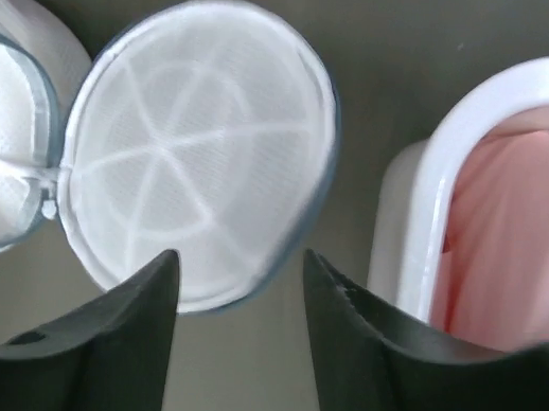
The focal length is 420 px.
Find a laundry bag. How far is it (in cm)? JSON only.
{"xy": [80, 131], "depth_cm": 23.2}
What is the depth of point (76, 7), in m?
0.29
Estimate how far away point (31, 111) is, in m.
0.22
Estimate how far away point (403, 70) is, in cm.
27.7
